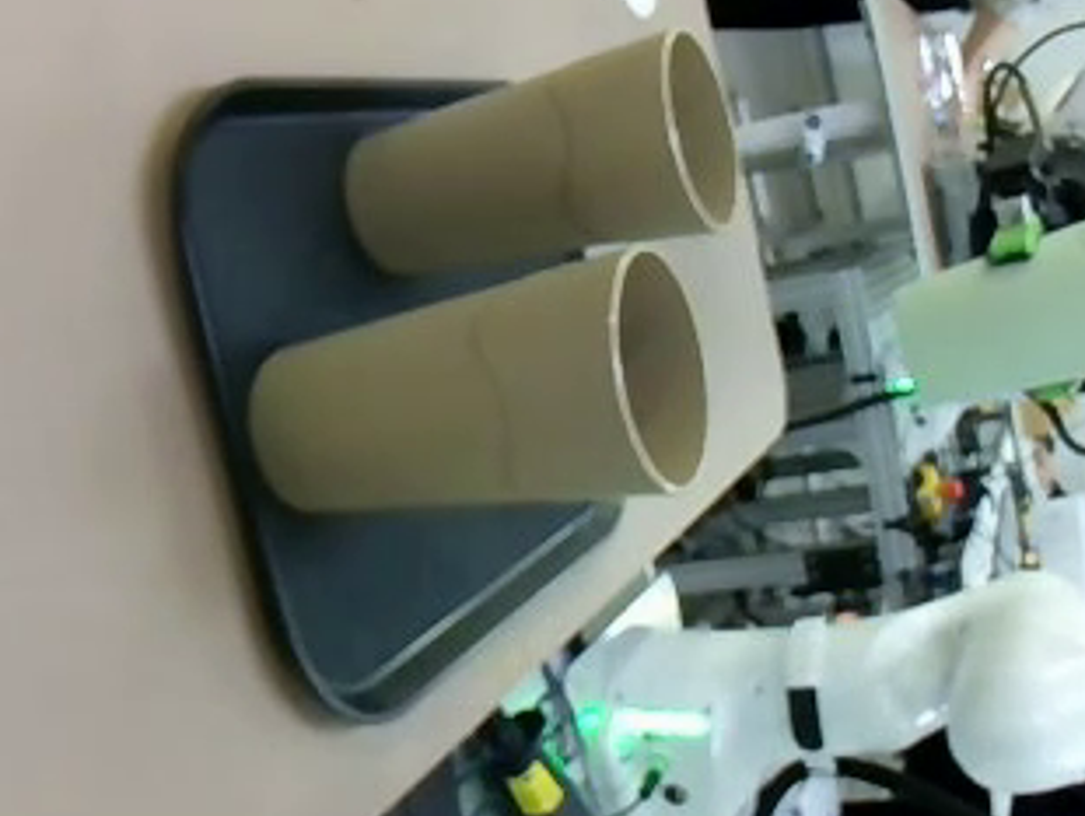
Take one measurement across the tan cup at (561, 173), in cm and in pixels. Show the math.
Actual size ≈ 16.9 cm
Endpoints: (361, 240), (730, 117)
Size in the image = sqrt((730 - 361)^2 + (240 - 117)^2) = 389 px
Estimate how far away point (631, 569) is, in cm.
77.7
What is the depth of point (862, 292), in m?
2.42
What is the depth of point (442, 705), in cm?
56.6
